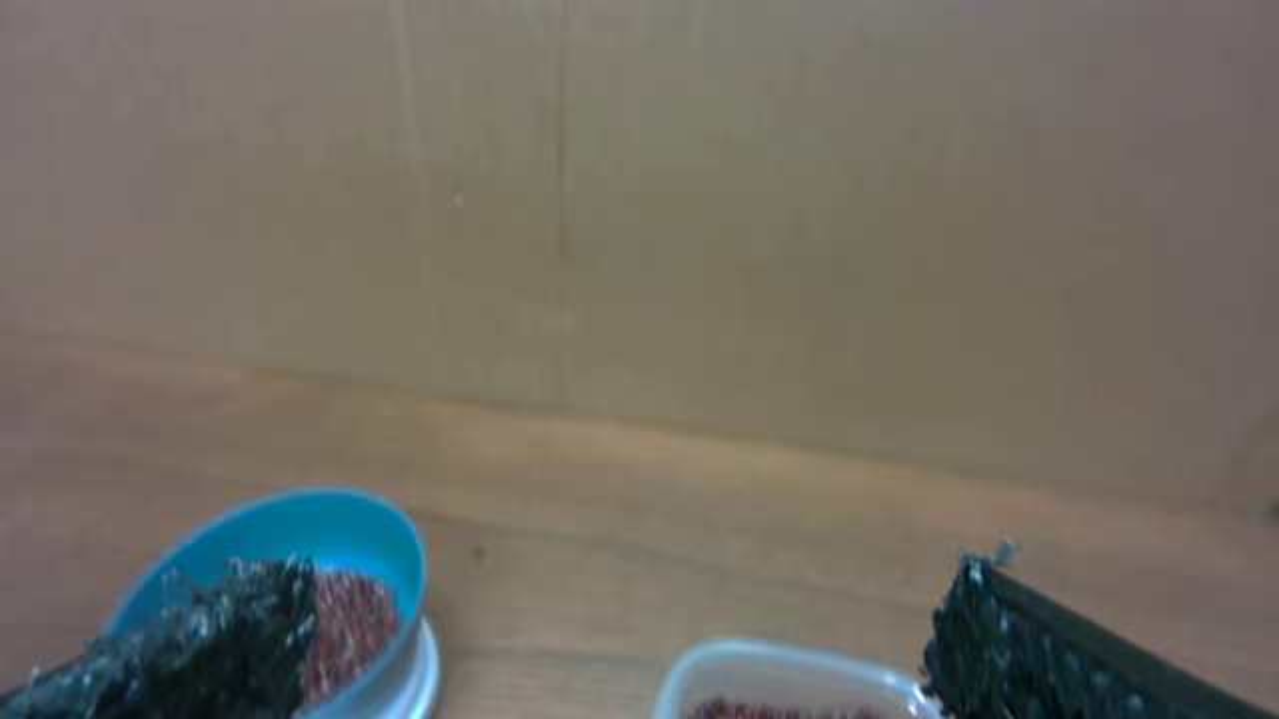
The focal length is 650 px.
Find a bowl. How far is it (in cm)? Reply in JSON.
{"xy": [740, 670], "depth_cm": 38.0}
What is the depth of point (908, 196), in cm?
50.2
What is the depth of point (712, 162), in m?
0.52
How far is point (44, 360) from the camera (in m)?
0.75
